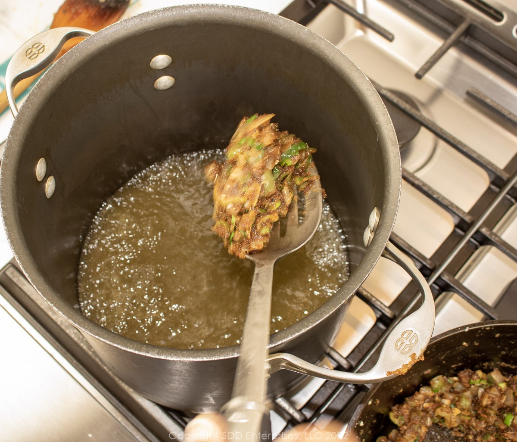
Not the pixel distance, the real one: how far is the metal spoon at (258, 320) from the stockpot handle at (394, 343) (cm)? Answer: 9.0
